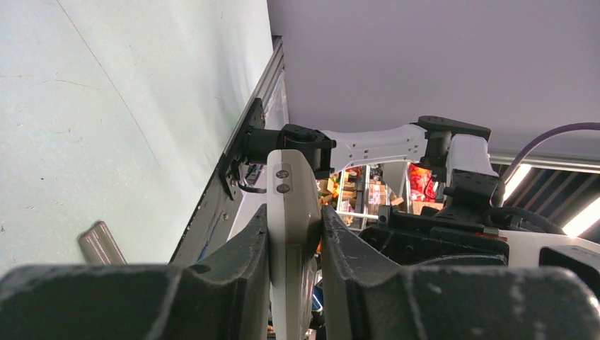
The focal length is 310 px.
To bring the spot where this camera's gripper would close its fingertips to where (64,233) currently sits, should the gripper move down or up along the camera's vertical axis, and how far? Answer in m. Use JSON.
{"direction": "down", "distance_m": 0.026}

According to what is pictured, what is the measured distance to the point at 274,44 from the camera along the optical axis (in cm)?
68.6

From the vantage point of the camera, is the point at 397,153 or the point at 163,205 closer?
the point at 163,205

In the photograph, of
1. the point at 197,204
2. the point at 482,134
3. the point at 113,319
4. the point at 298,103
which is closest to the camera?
the point at 113,319

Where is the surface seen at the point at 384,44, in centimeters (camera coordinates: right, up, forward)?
(18.2, 27.8, 67.3)

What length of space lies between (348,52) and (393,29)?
108 mm

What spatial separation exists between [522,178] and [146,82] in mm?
3781

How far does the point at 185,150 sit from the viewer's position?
36.1 centimetres

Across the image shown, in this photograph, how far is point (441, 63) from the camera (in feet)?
2.233

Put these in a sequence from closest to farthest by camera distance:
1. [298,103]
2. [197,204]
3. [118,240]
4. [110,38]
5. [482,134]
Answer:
1. [110,38]
2. [118,240]
3. [197,204]
4. [482,134]
5. [298,103]

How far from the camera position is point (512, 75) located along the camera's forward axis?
673mm

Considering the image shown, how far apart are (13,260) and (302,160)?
191mm

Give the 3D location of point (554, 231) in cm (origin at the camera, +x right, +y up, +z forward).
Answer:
(21.0, -5.1, 25.1)

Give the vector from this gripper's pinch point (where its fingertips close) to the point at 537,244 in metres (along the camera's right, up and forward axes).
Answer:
(0.158, -0.030, 0.051)

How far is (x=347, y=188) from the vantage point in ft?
14.785

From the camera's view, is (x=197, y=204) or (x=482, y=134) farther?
(x=482, y=134)

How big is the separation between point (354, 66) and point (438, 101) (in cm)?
22.8

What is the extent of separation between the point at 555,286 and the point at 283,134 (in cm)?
47.8

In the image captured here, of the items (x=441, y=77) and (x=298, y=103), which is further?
(x=298, y=103)

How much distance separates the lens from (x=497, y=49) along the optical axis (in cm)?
63.9

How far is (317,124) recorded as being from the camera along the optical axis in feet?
2.875

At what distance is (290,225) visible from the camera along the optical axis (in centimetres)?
10.8

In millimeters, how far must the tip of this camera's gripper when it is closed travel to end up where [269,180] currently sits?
33

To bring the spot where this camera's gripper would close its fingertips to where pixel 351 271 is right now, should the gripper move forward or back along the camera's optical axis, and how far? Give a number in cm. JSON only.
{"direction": "back", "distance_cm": 8.0}

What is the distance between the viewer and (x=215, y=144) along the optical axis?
1.429 feet

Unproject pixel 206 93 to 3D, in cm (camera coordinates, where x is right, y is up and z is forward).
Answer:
(-12.5, 10.1, 39.6)

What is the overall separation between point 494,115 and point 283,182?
81.1 centimetres
